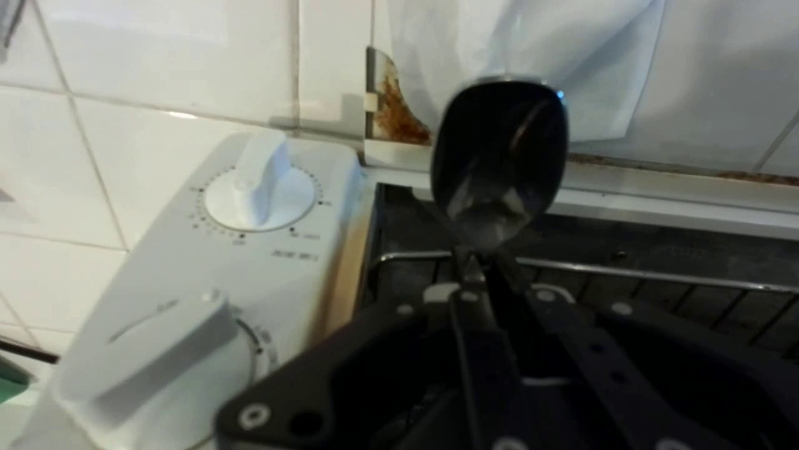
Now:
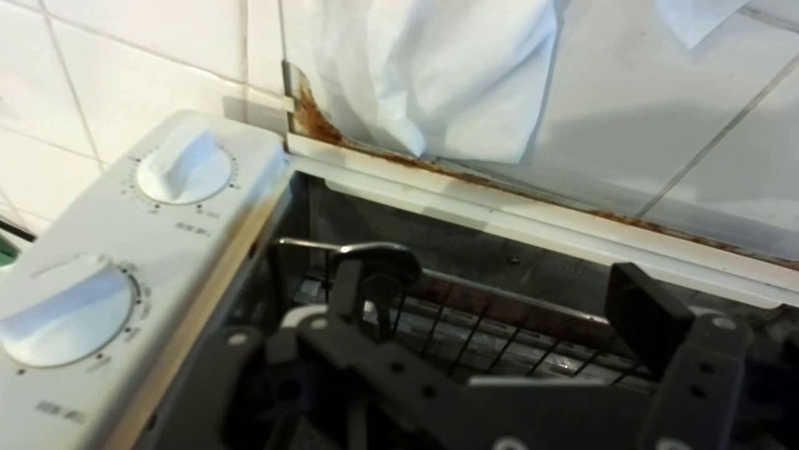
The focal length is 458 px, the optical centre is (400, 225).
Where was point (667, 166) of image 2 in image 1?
[784, 113]
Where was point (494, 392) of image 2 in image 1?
on the gripper
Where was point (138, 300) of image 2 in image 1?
[258, 348]
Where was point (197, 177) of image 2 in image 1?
[281, 197]
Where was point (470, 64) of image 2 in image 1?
[576, 25]
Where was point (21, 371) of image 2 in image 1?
out of view
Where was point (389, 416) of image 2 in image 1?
on the gripper
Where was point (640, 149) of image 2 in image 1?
[753, 99]
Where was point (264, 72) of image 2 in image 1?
[322, 86]
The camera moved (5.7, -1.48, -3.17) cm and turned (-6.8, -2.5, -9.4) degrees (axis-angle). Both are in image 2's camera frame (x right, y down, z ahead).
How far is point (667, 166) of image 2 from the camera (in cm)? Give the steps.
Same point in image 1: (784, 113)
Lens distortion: small
With the camera's turn undone = (784, 113) rotated by (6.8, 2.5, 9.4) degrees = (850, 120)
Shift in x = 850 − 667 = 183 px
Pixels from centre = 850 − 400 = 450 px
Depth = (focal length × move right − pixels from centre × move ahead) ÷ shift = (458 × 5.7 − 450 × (-3.17)) ÷ 183 = (2610.6 − (-1426.5)) ÷ 183 = 4037.1 ÷ 183 = 22.1 cm
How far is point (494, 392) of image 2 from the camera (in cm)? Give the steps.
Same point in image 1: it moves with the camera, so can't triangulate
Estimated depth ≈ 8.7 cm
